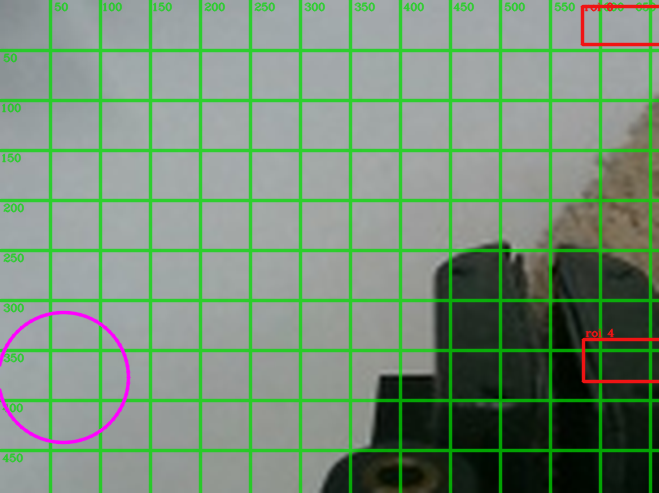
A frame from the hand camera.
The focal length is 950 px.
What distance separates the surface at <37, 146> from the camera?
24.9 cm
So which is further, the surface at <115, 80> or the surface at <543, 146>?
The surface at <115, 80>
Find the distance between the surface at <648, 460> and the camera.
7.3 cm
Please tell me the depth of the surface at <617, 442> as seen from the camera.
7.4 cm
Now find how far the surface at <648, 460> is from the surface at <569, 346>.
1.8 cm
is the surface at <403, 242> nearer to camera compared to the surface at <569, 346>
No
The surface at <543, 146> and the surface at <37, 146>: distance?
12.7 cm
